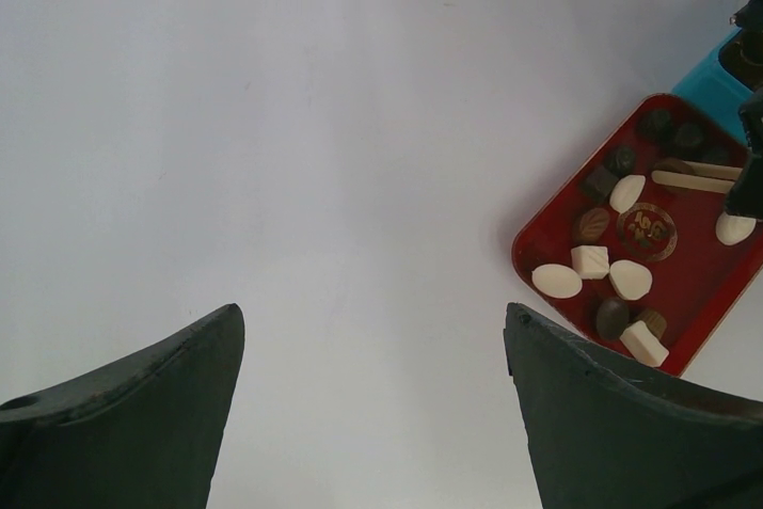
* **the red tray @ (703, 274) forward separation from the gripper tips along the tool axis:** 157 millimetres.
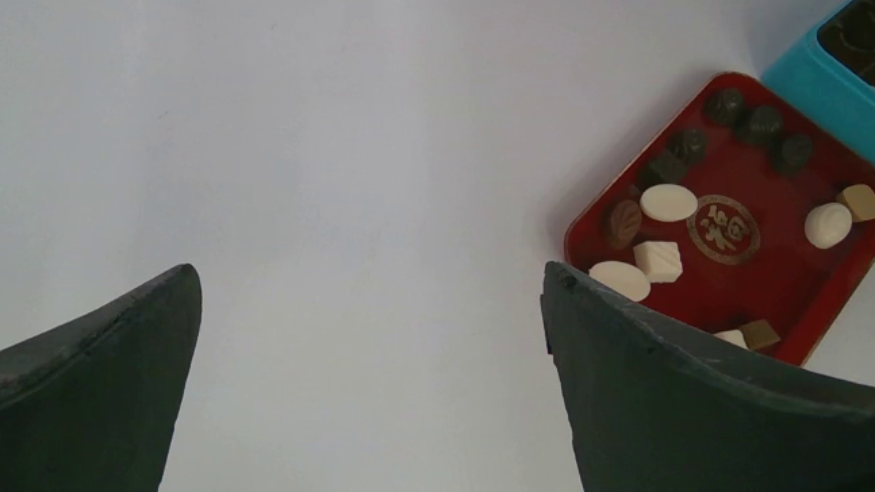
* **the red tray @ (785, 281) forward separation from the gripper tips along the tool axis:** 139 millimetres.
